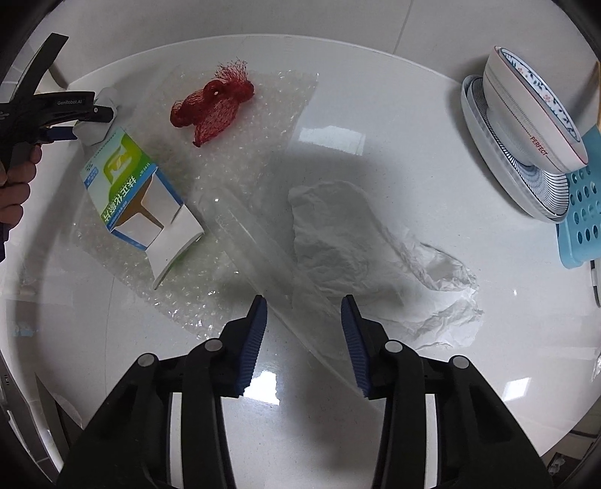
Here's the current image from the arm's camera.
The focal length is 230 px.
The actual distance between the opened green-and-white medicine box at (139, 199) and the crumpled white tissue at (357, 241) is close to 13.8 cm.
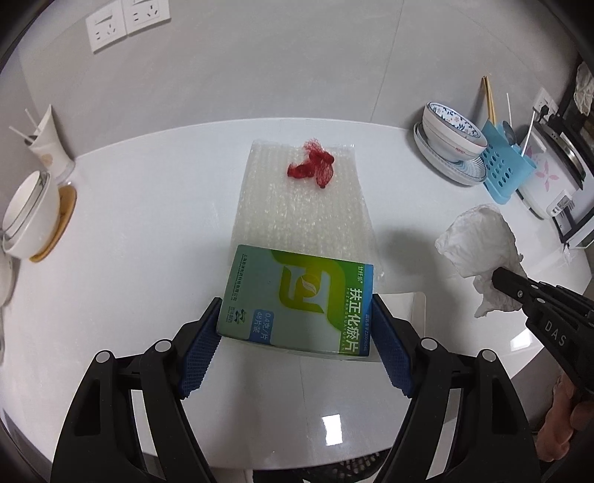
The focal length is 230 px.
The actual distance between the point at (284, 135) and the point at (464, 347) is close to 43.9 cm.
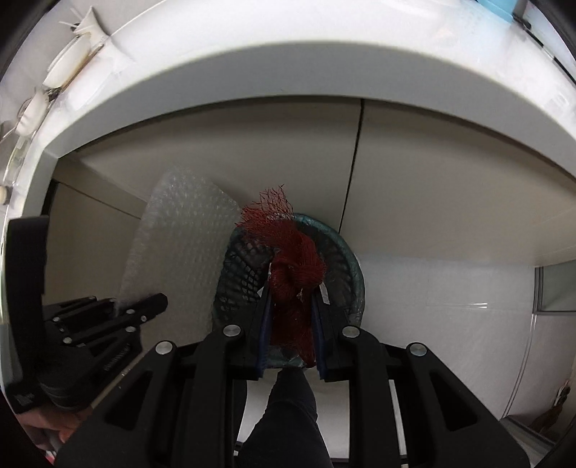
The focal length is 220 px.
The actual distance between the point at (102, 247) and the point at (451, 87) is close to 53.0 cm.
